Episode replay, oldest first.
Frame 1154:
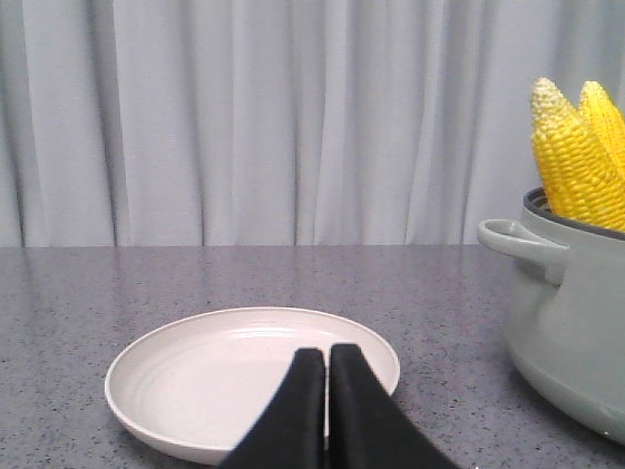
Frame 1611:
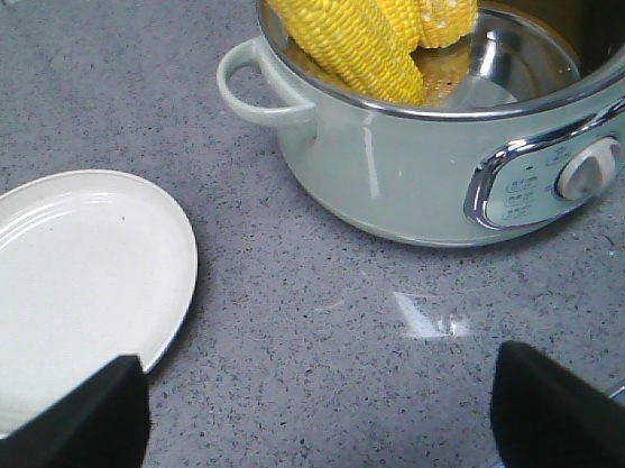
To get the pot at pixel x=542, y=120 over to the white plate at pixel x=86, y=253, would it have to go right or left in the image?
left
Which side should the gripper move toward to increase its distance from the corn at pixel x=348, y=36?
left
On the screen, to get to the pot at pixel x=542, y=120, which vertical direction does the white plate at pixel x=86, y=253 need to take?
up
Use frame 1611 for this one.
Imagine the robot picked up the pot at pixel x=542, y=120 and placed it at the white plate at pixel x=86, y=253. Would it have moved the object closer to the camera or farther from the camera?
farther
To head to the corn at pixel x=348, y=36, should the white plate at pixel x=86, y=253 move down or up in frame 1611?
up
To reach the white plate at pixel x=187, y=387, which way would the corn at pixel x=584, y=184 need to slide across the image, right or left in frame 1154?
left
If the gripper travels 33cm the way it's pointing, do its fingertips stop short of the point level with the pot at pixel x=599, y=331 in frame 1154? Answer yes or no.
no
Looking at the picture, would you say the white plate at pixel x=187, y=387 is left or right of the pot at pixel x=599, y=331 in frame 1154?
left
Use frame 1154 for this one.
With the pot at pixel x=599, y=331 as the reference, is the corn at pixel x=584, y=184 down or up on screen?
up
